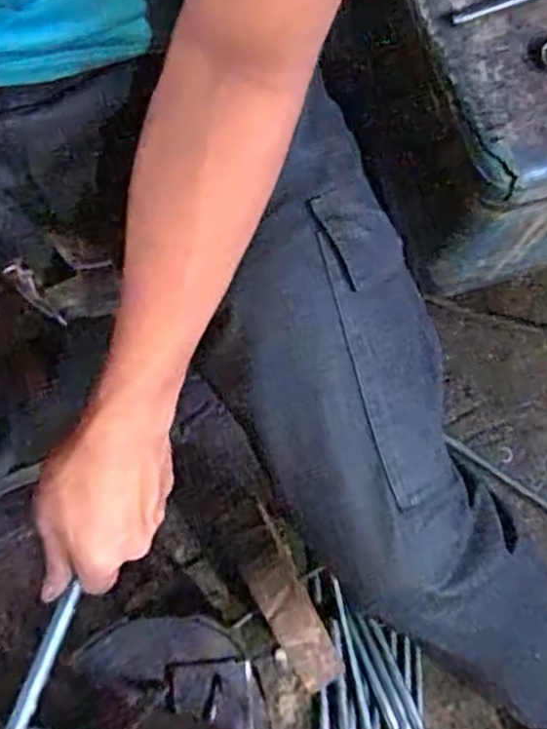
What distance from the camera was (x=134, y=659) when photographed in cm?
63.0

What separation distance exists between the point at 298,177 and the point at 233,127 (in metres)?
0.081

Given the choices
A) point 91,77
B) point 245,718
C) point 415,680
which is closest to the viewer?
point 91,77

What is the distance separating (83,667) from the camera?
61.7cm

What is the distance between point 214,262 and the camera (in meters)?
0.375

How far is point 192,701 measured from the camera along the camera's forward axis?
0.626 metres

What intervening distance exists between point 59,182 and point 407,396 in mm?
262

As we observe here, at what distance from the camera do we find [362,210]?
1.370 ft

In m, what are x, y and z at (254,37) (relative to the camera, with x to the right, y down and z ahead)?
(-0.009, -0.152, 0.298)

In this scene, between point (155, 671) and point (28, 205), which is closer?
point (28, 205)

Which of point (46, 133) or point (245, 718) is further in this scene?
point (245, 718)

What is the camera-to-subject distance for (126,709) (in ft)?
2.003

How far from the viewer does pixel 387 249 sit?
0.434 meters

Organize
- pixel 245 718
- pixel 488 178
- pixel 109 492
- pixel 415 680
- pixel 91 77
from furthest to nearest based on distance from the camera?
pixel 415 680 > pixel 245 718 > pixel 488 178 > pixel 109 492 > pixel 91 77

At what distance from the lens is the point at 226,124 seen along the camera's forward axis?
32.8 cm

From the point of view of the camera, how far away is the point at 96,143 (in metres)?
0.417

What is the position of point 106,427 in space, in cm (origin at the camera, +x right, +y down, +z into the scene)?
(-9.6, 3.3, 41.8)

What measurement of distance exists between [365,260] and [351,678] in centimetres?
54.5

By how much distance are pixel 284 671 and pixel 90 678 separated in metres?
0.272

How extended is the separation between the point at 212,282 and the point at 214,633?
1.257ft

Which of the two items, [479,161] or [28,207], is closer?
[28,207]

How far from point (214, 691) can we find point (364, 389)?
34.5cm

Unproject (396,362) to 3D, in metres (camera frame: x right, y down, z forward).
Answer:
(0.077, -0.004, 0.428)
